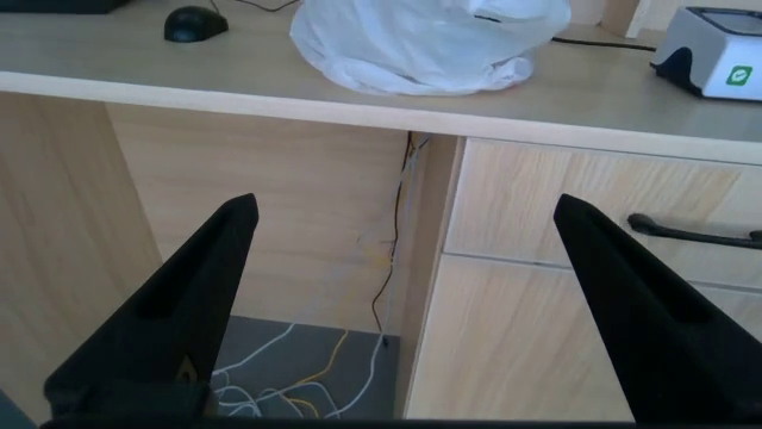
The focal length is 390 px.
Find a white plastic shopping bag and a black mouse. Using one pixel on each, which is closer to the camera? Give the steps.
White plastic shopping bag: pixel (389, 47), depth ~ 31.2 cm
Black mouse: pixel (194, 24), depth ~ 44.4 cm
Comparison: 31.2 < 44.4
Answer: white plastic shopping bag
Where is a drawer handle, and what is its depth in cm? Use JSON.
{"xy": [644, 225], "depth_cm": 35.3}
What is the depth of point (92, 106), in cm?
83.5
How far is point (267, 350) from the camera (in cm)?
115.1
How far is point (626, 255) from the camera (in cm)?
10.2
